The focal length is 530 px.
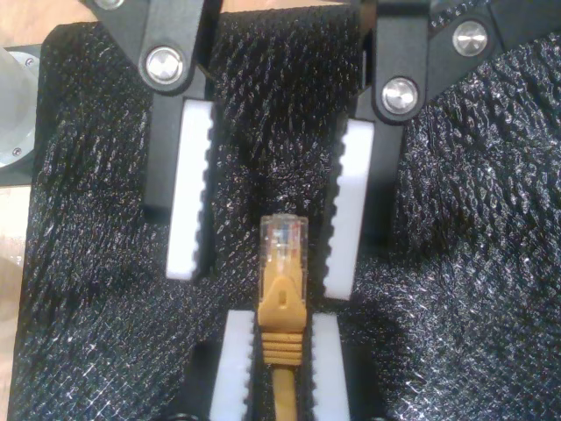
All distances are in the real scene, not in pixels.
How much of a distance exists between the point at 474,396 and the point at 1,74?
0.442 m

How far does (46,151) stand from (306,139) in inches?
8.01

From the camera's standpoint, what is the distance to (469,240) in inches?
13.83

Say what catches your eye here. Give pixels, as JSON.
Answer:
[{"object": "cable", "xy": [280, 311]}]

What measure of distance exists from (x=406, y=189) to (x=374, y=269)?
0.059 meters

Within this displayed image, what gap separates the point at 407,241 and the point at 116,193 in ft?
0.702

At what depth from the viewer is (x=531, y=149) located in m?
0.359

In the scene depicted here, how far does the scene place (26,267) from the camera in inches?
15.73

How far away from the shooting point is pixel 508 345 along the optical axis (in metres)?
0.334

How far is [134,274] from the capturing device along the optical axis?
0.382 meters

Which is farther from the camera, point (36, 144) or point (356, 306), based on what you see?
point (36, 144)

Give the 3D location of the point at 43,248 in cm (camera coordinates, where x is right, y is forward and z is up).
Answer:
(-18.1, 39.9, -3.0)

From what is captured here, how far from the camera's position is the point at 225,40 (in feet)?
1.361

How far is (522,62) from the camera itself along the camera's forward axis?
14.68 inches

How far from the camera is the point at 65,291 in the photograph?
1.275 feet

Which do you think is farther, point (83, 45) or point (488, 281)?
point (83, 45)

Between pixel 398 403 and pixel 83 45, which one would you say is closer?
pixel 398 403

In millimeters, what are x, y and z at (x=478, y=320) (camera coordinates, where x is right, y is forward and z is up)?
(121, 340, -71)
